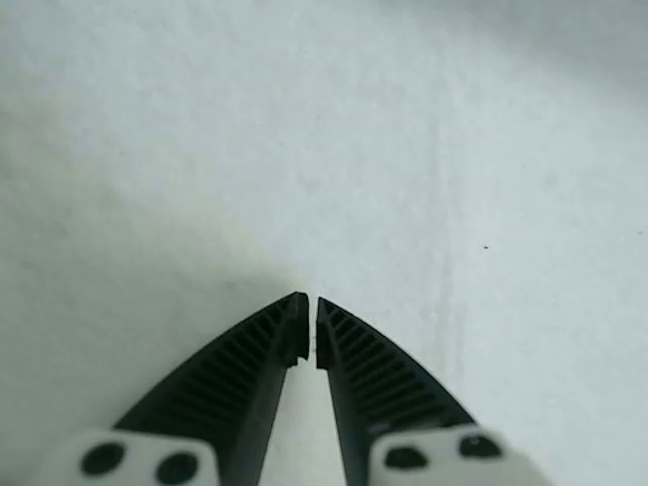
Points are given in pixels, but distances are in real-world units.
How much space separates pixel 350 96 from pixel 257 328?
0.075m

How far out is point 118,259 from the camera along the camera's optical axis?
12.6 cm

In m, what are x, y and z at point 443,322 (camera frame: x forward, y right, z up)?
(0.140, 0.034, -0.024)

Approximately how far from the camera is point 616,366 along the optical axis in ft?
0.488

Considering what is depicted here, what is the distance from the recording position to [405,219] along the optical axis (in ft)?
0.460

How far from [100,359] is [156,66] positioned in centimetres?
8.3

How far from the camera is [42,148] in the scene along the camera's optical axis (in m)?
0.124

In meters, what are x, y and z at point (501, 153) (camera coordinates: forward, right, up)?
(0.146, 0.053, 0.029)

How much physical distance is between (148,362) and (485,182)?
11.4 cm

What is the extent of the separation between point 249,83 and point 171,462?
0.336 ft

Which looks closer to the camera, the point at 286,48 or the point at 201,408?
the point at 201,408

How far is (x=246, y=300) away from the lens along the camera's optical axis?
13.1 centimetres

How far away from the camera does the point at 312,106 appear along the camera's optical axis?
137 millimetres

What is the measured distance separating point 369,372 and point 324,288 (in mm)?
42

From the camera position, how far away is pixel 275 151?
135 millimetres

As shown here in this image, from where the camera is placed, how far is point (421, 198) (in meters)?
0.141

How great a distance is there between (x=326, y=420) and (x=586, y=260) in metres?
0.097

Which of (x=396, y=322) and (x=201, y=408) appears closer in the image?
(x=201, y=408)

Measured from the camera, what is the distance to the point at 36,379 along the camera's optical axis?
0.399 feet

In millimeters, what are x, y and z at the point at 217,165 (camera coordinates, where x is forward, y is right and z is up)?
(132, -34, 22)
